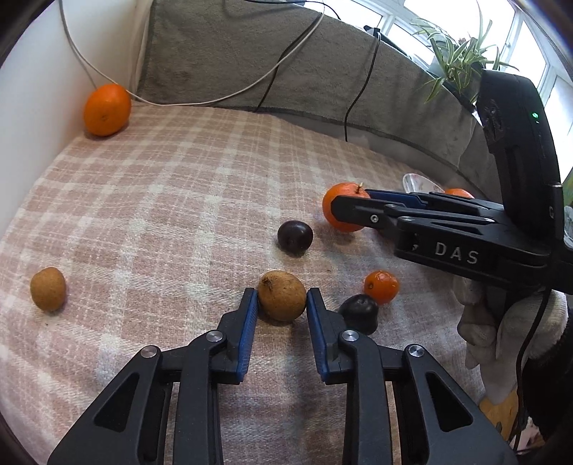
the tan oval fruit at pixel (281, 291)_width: 1 inch.
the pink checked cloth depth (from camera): 5 inches.
